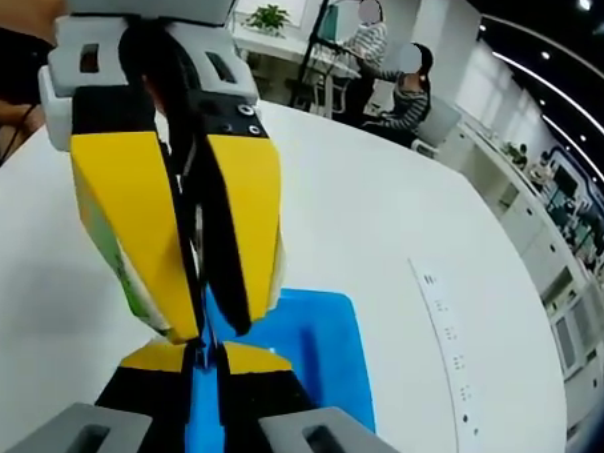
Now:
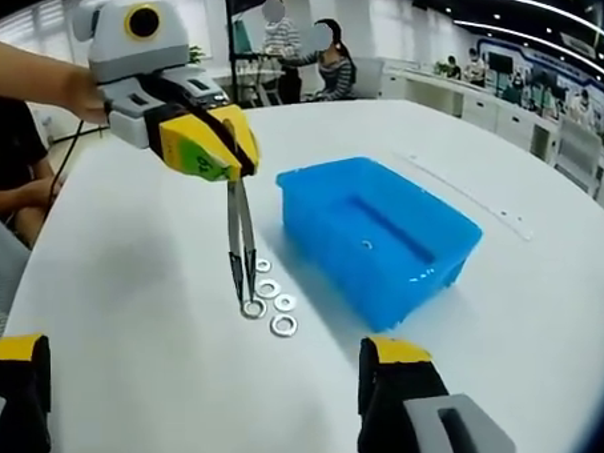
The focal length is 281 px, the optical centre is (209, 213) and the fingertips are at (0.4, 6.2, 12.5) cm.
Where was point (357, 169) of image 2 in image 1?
[327, 302]
